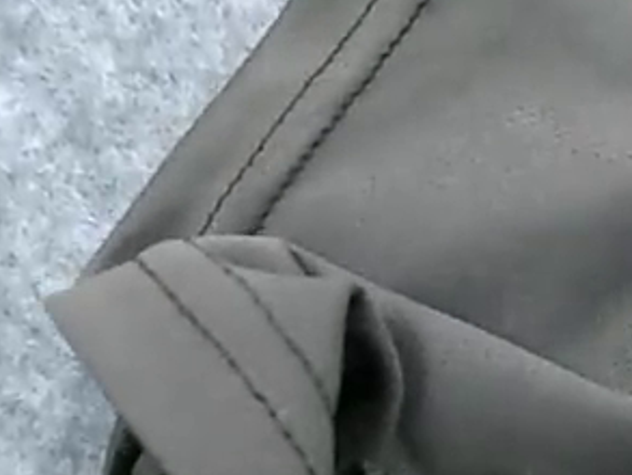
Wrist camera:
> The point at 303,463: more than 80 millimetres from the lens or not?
Yep
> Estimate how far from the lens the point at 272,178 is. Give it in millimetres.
Its depth is about 149 millimetres.
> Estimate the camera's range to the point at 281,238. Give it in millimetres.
Close to 147 millimetres.
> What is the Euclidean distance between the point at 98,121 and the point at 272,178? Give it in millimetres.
It's about 31 millimetres.
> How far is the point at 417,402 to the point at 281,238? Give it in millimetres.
Best guess: 32 millimetres.
